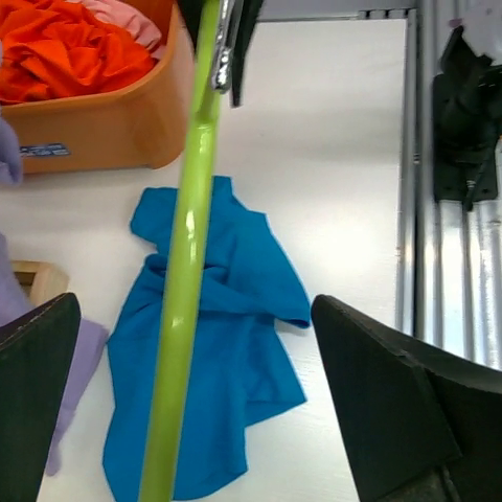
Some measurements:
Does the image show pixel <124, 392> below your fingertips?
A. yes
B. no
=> A
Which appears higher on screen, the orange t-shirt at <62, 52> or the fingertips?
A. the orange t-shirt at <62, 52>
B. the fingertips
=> A
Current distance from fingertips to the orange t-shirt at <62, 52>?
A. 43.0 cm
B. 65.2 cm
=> A
